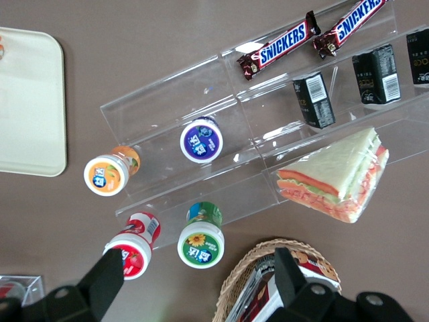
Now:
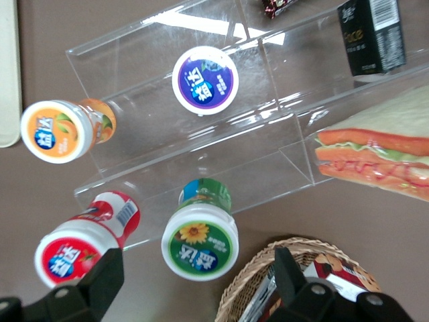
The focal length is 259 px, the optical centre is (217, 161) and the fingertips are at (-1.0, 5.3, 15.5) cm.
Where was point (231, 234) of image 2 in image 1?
[219, 240]
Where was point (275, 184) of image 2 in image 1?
[252, 203]
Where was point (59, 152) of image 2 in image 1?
[108, 189]
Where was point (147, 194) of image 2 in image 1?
[165, 213]
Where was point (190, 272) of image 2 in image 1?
[195, 263]
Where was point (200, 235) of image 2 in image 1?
[200, 241]
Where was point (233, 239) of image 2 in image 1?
[220, 243]
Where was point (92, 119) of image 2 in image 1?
[127, 165]
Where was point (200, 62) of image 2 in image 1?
[198, 131]
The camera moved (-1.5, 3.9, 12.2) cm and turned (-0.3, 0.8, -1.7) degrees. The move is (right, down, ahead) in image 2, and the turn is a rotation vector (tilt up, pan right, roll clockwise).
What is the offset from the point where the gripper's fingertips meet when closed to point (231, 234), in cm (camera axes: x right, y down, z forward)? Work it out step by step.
In image 1: (219, 240)
Lens distortion: small
Corrected for the turn = (219, 240) rotated by (0.3, -0.8, 1.7) degrees = (213, 238)
Shift in x = 213 - 231 = -18 px
Pixels from centre = 213 - 217 = -4 px
Depth = (focal length * move right - pixels from centre * move ahead) / shift = (259 * (-1.5) - (-4) * 12.2) / (-18) = (-388.5 - (-48.8)) / (-18) = -339.7 / (-18) = 18.9 cm
Right of the camera = (x - centre x) * depth / focal length = (231 - 217) * 18.9 / 259 = 1.0 cm
Down from the camera = (y - centre y) * depth / focal length = (234 - 161) * 18.9 / 259 = 5.3 cm
Offset = (right, down, depth) - fingertips = (1.0, 5.3, 18.9) - (-1.0, 5.3, 15.5) = (2.0, 0.0, 3.4) cm
Would the fingertips close on that exact spot? no
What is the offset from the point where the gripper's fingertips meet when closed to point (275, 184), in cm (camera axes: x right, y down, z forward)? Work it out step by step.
In image 1: (252, 203)
Lens distortion: small
Corrected for the turn = (252, 203) rotated by (0.3, -0.8, 1.7) degrees = (247, 203)
Shift in x = 247 - 275 = -28 px
Pixels from centre = 247 - 217 = 30 px
Depth = (focal length * move right - pixels from centre * move ahead) / shift = (259 * (-1.5) - 30 * 12.2) / (-28) = (-388.5 - 366) / (-28) = -754.5 / (-28) = 26.9 cm
Right of the camera = (x - centre x) * depth / focal length = (275 - 217) * 26.9 / 259 = 6.0 cm
Down from the camera = (y - centre y) * depth / focal length = (184 - 161) * 26.9 / 259 = 2.4 cm
Offset = (right, down, depth) - fingertips = (6.0, 2.4, 26.9) - (-1.0, 5.3, 15.5) = (7.0, -2.9, 11.4) cm
Would the fingertips close on that exact spot? no
